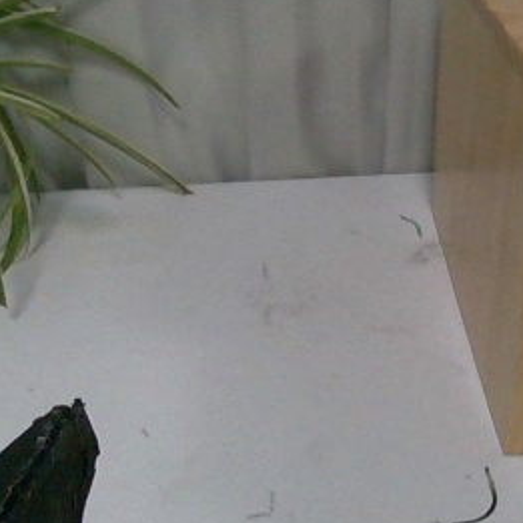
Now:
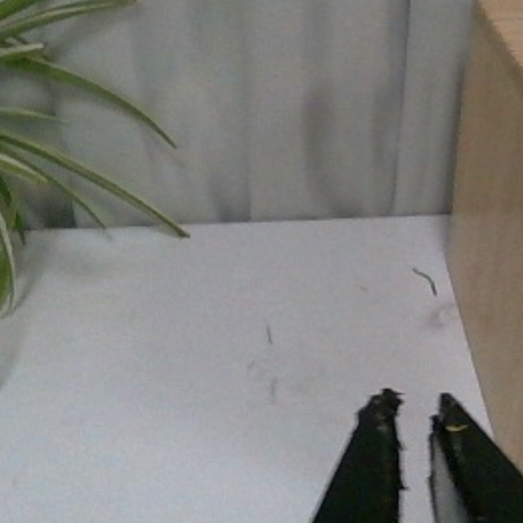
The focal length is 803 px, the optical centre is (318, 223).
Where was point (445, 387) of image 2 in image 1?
[427, 310]
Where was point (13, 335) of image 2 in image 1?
[29, 275]
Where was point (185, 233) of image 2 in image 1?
[189, 190]
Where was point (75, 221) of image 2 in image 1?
[86, 182]
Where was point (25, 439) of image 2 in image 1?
[40, 357]
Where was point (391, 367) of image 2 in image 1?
[377, 295]
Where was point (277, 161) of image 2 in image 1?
[273, 121]
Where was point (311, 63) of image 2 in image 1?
[302, 25]
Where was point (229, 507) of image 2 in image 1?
[225, 407]
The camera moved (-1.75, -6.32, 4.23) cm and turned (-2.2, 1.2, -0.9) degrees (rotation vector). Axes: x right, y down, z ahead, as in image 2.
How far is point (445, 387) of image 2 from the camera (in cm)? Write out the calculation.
In image 1: (427, 310)
Lens distortion: small
Corrected for the turn = (427, 310) rotated by (2.2, -1.2, 0.9) degrees = (408, 280)
Disparity in y = 280 − 387 = -107 px
Pixels from centre = 280 − 223 = 57 px
Depth = (focal length × move down − pixels from centre × move ahead) ÷ disparity = (803 × (-6.32) − 57 × 4.23) ÷ (-107) = (-5074.96 − 241.11) ÷ (-107) = -5316.07 ÷ (-107) = 49.7 cm
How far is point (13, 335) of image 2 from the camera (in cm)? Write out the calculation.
In image 1: (29, 275)
Lens distortion: small
Corrected for the turn = (29, 275) rotated by (2.2, -1.2, 0.9) degrees = (10, 240)
Disparity in y = 240 − 335 = -95 px
Pixels from centre = 240 − 223 = 17 px
Depth = (focal length × move down − pixels from centre × move ahead) ÷ disparity = (803 × (-6.32) − 17 × 4.23) ÷ (-95) = (-5074.96 − 71.91) ÷ (-95) = -5146.87 ÷ (-95) = 54.2 cm
